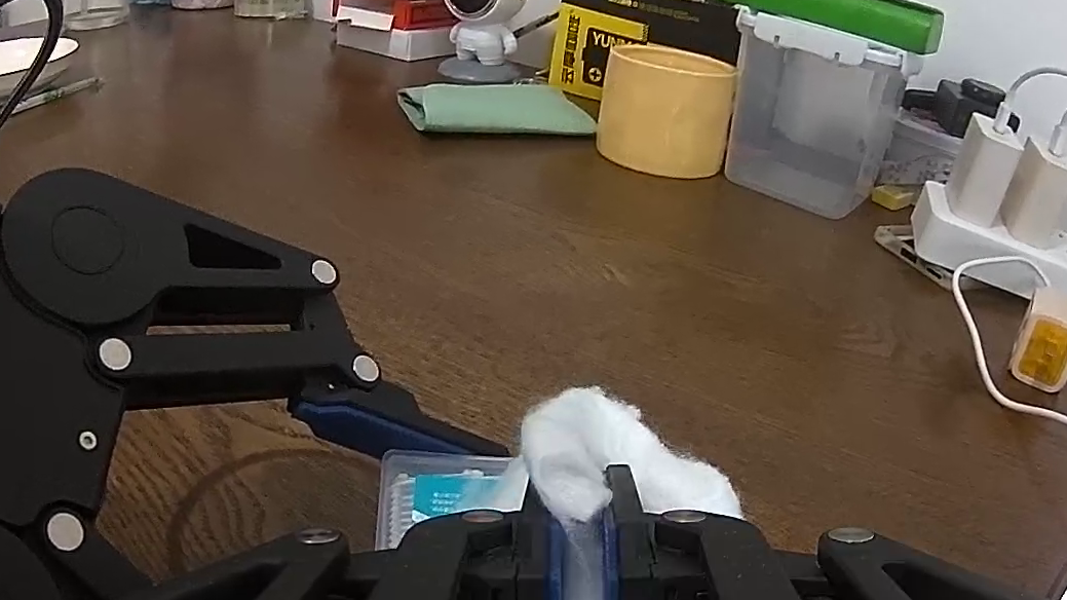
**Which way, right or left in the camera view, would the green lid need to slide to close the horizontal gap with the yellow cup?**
left

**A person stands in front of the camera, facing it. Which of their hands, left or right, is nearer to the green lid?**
left

